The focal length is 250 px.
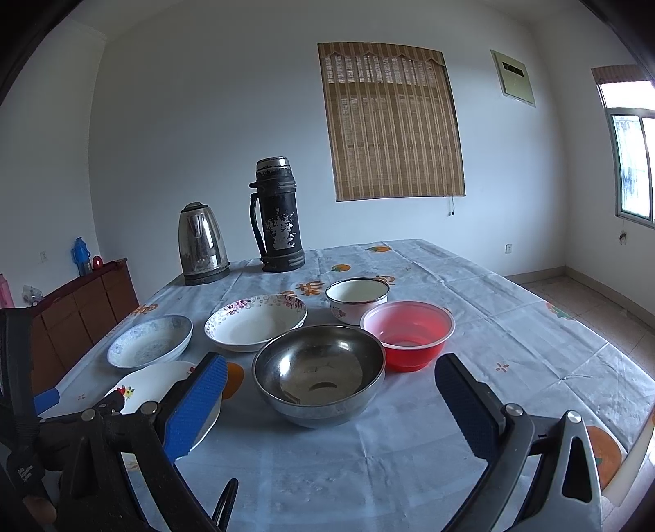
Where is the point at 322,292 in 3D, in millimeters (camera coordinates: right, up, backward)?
(-16, -23, -545)

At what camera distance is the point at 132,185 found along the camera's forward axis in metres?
1.710

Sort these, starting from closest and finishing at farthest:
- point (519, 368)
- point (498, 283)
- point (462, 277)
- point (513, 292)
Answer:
1. point (519, 368)
2. point (513, 292)
3. point (498, 283)
4. point (462, 277)

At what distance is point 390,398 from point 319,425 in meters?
0.091

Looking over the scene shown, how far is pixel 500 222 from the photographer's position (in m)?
2.052

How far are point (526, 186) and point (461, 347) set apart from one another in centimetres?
274.7

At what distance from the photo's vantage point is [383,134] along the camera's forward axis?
1.797 m

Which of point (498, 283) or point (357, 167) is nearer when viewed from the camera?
point (498, 283)

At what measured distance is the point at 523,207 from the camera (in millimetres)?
2005

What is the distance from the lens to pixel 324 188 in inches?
74.49

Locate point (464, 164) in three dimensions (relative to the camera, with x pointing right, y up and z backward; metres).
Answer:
(1.226, 1.066, -1.873)

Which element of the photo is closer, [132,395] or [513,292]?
[132,395]

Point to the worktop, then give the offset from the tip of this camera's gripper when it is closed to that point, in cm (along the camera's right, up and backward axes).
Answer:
(471,286), offset (30.4, 2.6, -35.4)

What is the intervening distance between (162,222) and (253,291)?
6.294 feet

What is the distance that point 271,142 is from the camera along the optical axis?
1.735m

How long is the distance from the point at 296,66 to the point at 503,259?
269.0 cm

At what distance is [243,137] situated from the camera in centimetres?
169.9

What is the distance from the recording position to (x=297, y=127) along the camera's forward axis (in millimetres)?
1708
